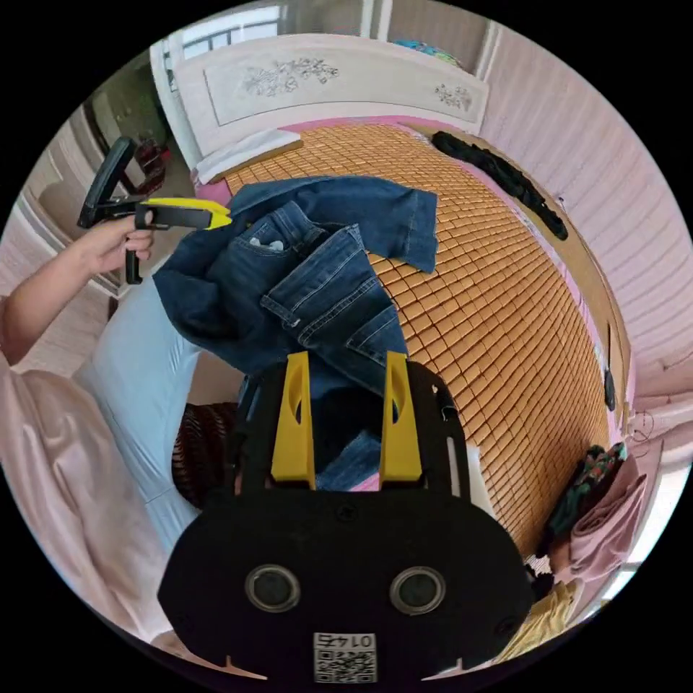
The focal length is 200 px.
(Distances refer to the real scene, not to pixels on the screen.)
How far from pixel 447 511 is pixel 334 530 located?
31mm

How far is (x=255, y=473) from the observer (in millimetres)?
58

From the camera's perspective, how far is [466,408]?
0.29 meters

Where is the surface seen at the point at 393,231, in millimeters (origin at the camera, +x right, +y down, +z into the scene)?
(97, -248, 359)

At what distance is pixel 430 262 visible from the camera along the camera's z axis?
351 millimetres

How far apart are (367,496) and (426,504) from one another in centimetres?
1.7

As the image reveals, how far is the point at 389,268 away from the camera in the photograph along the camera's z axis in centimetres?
34.3

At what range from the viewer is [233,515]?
0.04 m

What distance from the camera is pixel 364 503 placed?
46mm

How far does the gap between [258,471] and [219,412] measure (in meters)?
0.44

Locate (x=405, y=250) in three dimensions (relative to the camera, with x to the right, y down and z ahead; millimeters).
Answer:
(117, -200, 351)

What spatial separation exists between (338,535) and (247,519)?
25mm

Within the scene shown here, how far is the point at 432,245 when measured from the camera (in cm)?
36.1

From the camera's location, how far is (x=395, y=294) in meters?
0.33

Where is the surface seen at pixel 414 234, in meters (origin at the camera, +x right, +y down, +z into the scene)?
(0.144, -0.245, 0.361)

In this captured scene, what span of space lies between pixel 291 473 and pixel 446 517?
50 mm

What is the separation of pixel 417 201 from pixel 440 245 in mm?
128

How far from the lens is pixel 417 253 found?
13.90 inches
